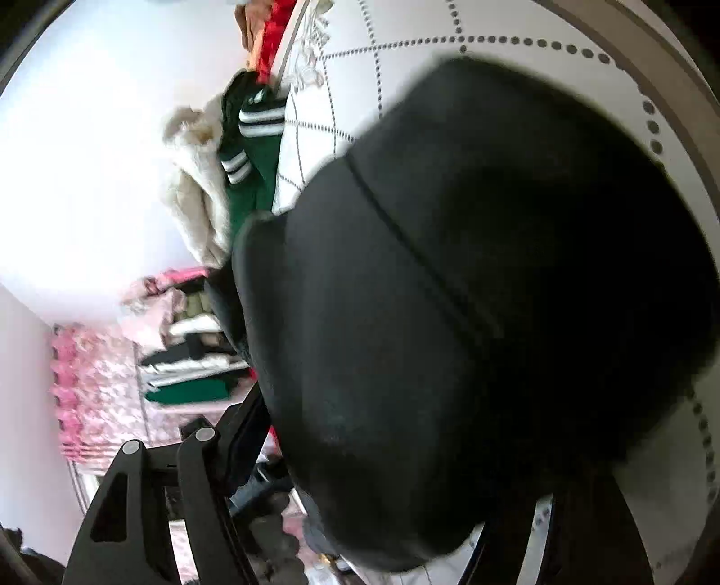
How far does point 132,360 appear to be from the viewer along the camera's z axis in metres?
1.826

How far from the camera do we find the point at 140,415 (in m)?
1.708

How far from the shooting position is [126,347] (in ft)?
6.009

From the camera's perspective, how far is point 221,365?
1.786m

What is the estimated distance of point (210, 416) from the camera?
179.1 cm
